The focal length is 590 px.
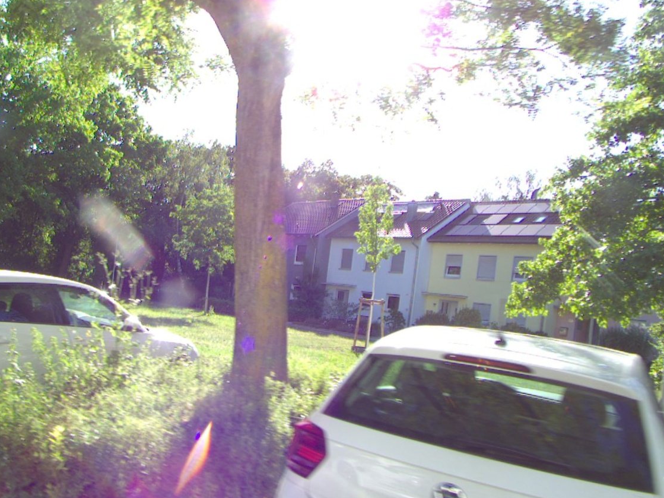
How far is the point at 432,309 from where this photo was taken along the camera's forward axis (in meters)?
38.3

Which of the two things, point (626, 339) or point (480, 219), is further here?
point (480, 219)

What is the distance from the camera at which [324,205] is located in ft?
158

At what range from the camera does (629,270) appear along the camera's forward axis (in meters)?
13.9

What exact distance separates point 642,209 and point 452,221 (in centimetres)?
2563

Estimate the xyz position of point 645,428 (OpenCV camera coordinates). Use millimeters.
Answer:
(1125, 633, 2274)

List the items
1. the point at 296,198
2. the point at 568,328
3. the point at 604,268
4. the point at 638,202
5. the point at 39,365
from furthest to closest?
the point at 296,198
the point at 568,328
the point at 638,202
the point at 604,268
the point at 39,365

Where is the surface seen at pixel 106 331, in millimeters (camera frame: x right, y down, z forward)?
(-1845, 641, 4570)

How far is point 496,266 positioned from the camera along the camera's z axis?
36110 millimetres

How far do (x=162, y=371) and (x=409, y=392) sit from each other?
10.5 feet

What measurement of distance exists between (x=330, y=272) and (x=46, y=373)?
3778cm

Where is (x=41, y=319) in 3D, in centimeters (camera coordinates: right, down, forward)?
(-262, 60, 496)

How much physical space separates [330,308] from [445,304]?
24.9 feet

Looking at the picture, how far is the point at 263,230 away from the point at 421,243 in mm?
33364

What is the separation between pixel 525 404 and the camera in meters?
2.51

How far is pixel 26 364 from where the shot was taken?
4668 mm

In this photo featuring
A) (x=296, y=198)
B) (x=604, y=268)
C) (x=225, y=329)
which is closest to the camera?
(x=604, y=268)

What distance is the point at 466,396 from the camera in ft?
9.90

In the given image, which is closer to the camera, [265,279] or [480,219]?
[265,279]

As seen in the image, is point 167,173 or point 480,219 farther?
point 167,173

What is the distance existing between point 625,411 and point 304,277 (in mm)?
39625

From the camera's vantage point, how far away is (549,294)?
52.9 ft

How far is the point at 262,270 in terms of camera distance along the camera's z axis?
5228 mm
